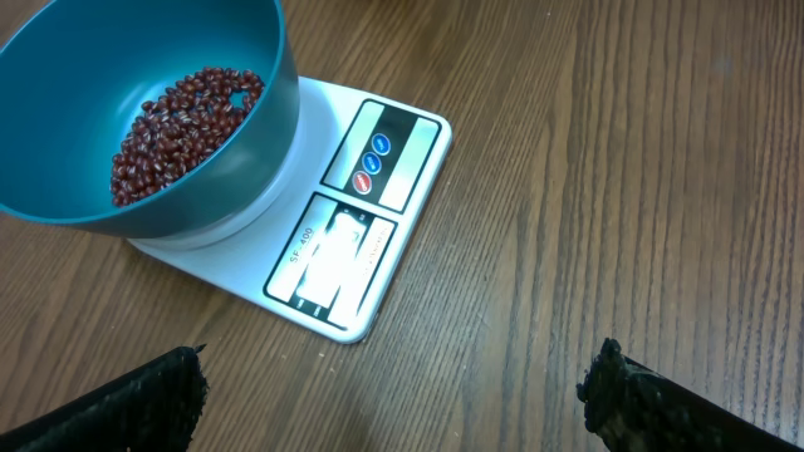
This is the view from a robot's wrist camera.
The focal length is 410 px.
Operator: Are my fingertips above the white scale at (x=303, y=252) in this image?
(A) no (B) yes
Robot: A
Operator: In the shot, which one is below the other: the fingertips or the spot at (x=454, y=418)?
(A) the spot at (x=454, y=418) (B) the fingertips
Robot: A
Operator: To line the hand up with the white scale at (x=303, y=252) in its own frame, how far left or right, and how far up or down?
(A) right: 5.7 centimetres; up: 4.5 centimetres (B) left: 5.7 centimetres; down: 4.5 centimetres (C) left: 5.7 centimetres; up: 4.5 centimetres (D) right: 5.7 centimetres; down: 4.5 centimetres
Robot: B
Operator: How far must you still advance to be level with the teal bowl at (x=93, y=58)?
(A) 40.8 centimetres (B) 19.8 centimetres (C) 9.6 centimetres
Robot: B
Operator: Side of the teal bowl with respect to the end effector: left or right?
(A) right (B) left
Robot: B
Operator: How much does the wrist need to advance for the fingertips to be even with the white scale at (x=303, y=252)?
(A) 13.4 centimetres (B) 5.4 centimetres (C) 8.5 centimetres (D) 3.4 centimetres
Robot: A
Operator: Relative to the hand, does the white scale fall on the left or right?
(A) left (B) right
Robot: A
